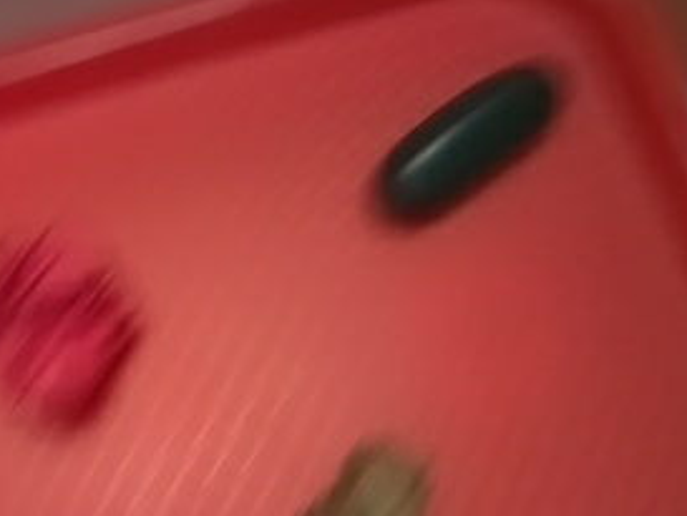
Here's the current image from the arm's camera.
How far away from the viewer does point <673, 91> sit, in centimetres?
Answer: 29.2
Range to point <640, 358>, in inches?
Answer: 10.8
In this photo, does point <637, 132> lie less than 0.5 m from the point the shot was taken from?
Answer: Yes.
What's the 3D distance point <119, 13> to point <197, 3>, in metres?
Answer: 0.026
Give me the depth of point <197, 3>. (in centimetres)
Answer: 28.5
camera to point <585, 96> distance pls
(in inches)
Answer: 12.0
